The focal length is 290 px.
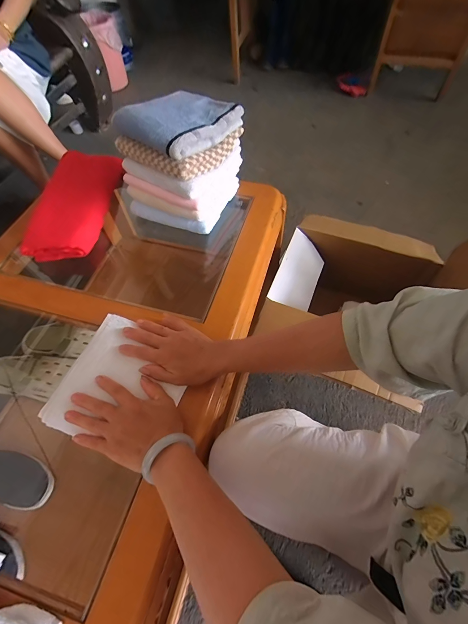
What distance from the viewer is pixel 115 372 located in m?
0.46

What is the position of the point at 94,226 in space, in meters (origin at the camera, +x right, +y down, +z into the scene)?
(-0.293, -0.178, 0.628)

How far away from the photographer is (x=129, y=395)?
0.41 metres

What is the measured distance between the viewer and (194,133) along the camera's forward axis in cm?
50.2

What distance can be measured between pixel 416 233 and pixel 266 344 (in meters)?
1.34

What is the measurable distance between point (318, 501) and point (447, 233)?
1.43m

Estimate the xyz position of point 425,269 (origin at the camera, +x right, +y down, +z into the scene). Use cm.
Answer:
(51.1, -11.1, 75.7)

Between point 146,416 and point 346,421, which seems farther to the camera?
point 346,421

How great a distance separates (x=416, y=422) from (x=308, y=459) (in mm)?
512

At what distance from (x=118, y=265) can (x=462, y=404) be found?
1.06 m

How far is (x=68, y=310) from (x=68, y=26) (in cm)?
139.5

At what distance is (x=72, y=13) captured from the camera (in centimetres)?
122.0

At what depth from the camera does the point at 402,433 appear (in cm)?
44.0

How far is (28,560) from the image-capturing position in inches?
22.92

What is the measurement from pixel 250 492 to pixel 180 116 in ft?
2.05

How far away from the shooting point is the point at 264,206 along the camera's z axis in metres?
0.67

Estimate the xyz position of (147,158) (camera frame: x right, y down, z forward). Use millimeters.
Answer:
(-158, -279, 545)

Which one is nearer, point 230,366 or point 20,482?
point 230,366

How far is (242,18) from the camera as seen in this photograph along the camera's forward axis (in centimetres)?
172.4

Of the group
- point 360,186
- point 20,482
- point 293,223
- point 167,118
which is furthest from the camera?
point 360,186

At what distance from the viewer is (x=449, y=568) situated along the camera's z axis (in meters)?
0.23

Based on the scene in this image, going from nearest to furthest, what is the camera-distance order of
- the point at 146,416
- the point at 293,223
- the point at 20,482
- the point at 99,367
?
the point at 146,416, the point at 99,367, the point at 20,482, the point at 293,223

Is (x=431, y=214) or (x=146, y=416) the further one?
(x=431, y=214)
